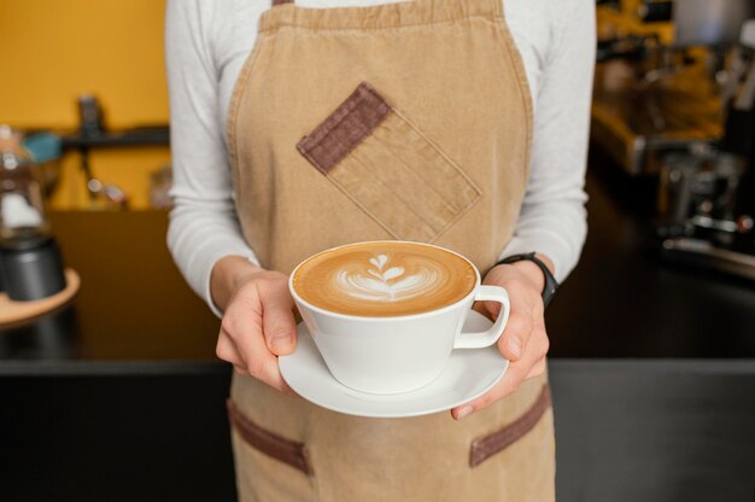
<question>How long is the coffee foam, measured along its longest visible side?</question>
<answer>12.0cm</answer>
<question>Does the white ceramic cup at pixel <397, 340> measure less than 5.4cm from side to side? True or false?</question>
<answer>false</answer>
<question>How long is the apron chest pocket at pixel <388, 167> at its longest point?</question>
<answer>13.4cm</answer>
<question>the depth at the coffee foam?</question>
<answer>70.6cm</answer>
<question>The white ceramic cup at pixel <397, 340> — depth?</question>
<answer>67.0cm</answer>
